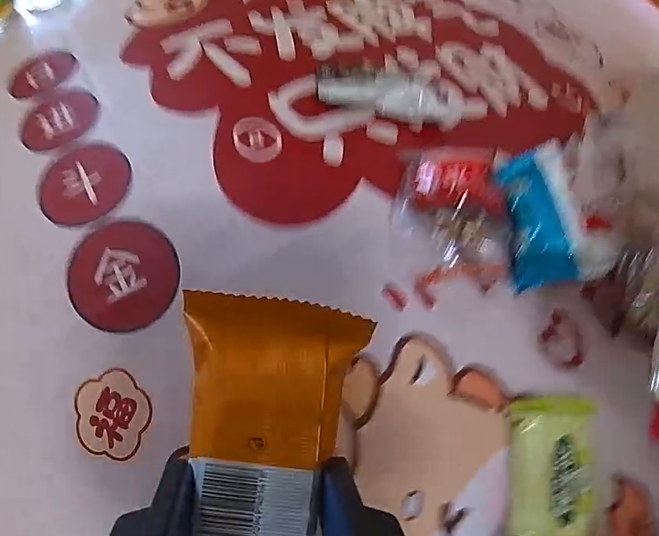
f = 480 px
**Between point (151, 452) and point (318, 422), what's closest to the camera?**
point (318, 422)

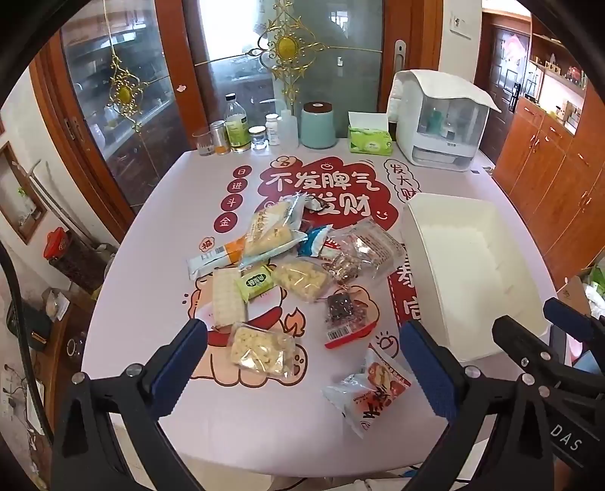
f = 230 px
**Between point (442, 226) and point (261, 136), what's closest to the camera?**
point (442, 226)

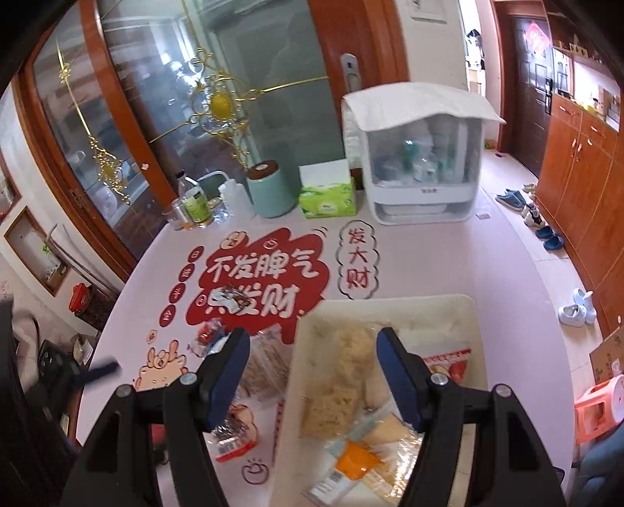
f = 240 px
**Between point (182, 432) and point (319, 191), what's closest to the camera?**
point (182, 432)

